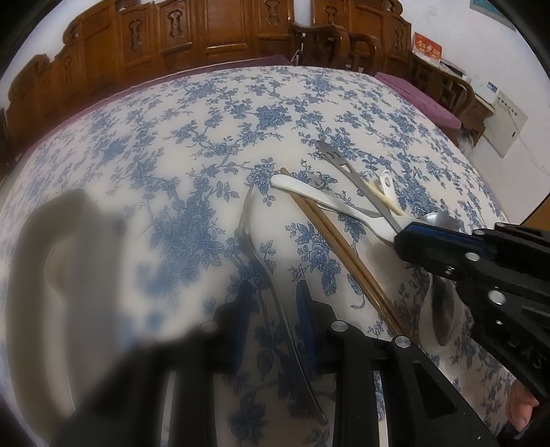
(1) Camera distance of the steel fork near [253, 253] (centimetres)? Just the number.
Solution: 15.0
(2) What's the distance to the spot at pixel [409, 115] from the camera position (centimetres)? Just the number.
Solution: 30.8
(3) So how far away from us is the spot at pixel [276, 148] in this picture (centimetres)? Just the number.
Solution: 21.3
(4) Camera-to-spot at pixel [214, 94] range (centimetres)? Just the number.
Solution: 29.5
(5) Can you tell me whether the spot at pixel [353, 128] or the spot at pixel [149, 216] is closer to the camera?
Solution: spot at pixel [149, 216]
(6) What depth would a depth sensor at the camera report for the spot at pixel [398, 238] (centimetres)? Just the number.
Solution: 10.5
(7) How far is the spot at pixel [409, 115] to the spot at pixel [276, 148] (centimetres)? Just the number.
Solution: 31.9
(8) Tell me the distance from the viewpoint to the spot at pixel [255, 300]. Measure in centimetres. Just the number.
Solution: 13.3
